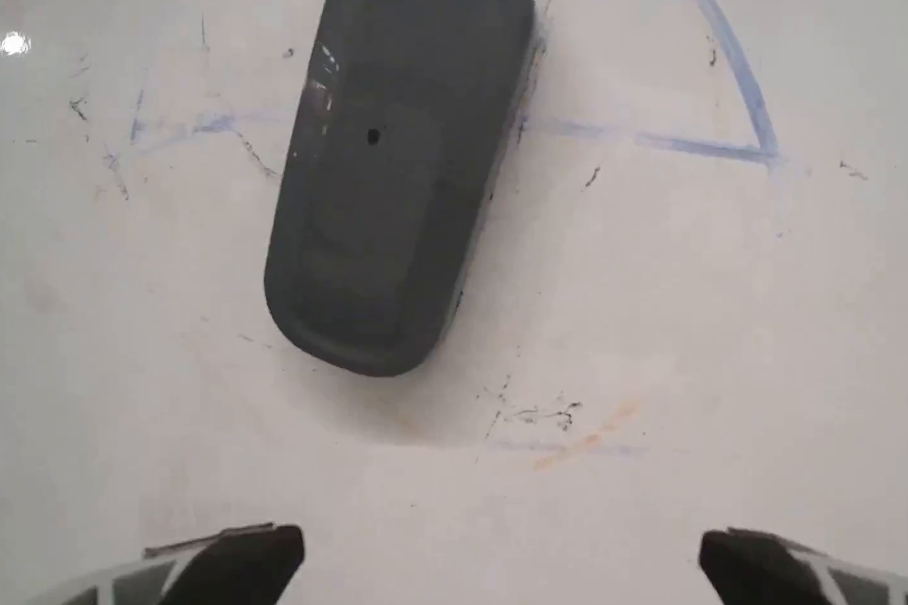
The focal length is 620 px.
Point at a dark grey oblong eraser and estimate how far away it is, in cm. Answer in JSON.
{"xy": [424, 38], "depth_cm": 15.7}
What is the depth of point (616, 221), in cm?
18.4
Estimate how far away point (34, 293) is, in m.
0.233
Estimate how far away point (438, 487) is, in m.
0.219
